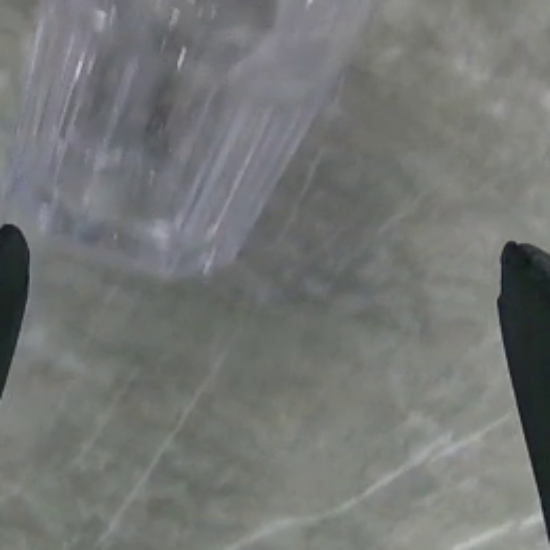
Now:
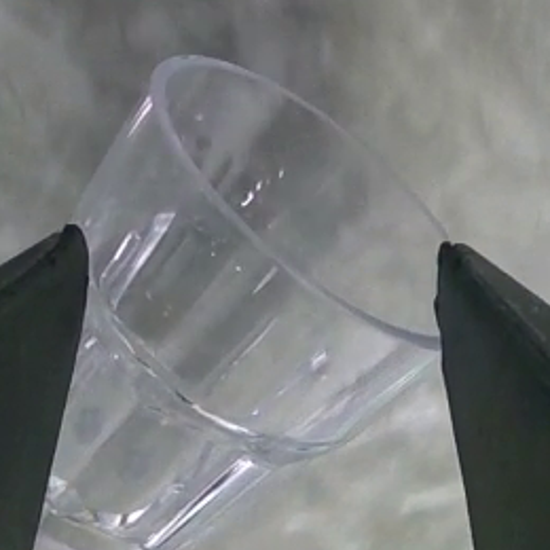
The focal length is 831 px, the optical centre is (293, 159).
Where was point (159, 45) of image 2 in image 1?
hidden
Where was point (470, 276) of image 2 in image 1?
on the gripper
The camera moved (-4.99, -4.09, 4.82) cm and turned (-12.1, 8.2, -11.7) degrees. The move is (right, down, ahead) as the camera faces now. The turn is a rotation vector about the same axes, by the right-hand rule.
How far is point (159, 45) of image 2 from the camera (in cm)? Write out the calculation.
Match in image 1: hidden, so can't triangulate
Depth by eye: about 19.0 cm
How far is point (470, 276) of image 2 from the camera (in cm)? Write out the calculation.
Match in image 1: it moves with the camera, so can't triangulate
Depth by eye: about 12.3 cm
